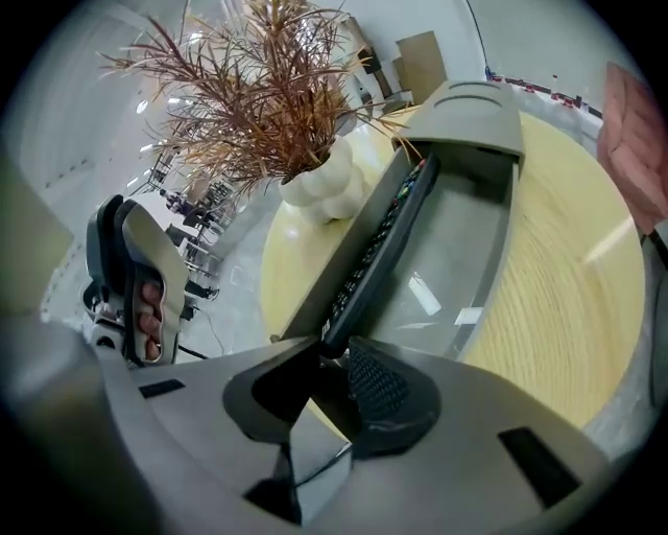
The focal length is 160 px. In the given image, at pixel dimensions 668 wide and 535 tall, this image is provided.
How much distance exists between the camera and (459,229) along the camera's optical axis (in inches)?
4.27

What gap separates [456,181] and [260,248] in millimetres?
2189

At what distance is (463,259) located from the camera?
0.102m

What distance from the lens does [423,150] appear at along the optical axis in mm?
123

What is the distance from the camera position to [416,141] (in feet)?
0.384

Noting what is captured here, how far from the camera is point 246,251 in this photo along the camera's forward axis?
2166 millimetres

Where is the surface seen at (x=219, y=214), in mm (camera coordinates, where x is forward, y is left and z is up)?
(2716, 2318, 975)

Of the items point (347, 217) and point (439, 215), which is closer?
point (439, 215)

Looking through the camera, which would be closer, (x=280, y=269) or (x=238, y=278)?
(x=280, y=269)

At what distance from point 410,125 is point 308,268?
0.675ft

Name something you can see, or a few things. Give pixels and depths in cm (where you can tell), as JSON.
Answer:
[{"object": "white knobbly vase", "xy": [324, 183], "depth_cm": 16.1}, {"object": "black remote control", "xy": [381, 240]}, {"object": "long grey container", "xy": [464, 240], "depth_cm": 10.4}]

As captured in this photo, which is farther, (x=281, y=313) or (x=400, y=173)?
(x=281, y=313)

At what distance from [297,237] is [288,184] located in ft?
0.333

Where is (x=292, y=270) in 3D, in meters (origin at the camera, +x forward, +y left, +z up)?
(0.233, 0.063, -0.011)

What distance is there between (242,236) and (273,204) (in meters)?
0.794

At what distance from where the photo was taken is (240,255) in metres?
2.228

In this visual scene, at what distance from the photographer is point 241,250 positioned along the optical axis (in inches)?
89.50

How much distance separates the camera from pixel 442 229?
0.117 metres
